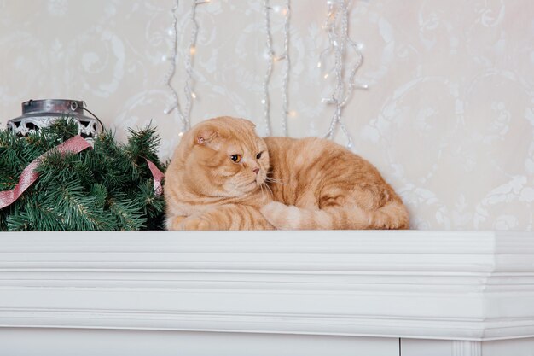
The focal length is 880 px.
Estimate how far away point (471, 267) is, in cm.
120.8
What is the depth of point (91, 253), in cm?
131.4
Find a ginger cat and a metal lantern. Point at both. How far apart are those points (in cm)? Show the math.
Ginger cat: at (293, 183), depth ≈ 157.2 cm
Metal lantern: at (52, 113), depth ≈ 163.1 cm
Difference across the image ≈ 46.1 cm
Depth difference = 163.1 - 157.2 = 5.9 cm
Distance = √(difference across the image² + depth difference²) = √(46.1² + 5.9²) = 46.5 cm
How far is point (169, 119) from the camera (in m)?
1.806
